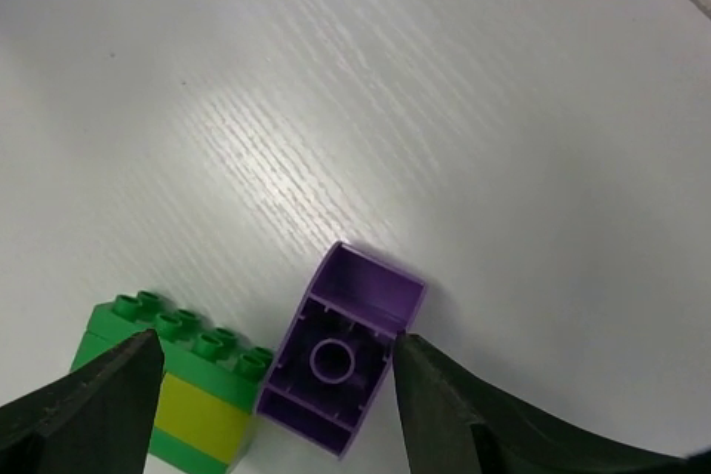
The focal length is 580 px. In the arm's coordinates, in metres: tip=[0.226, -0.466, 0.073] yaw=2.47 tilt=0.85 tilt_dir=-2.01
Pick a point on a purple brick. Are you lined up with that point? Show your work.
Purple brick: pixel (360, 302)
Spot straight below the gripper: (314, 327)
Offset right in the picture ≈ 0.013 m
Offset up in the picture ≈ 0.008 m
Picture right, in the arm's axes = (cos(yaw), sin(yaw)) = (cos(2.47), sin(2.47)) = (-0.783, 0.622)
Picture up, in the arm's axes = (-sin(yaw), cos(yaw)) = (-0.622, -0.783)
Move = offset right × picture right + offset up × picture up = 0.013 × (-0.783, 0.622) + 0.008 × (-0.622, -0.783) = (-0.015, 0.002) m
New position = tip + move = (0.226, -0.466) + (-0.015, 0.002) = (0.211, -0.464) m
Distance to move = √((-0.015)² + 0.002²) = 0.015 m
Lined up (within 0.02 m)? 0.015 < 0.02, so yes
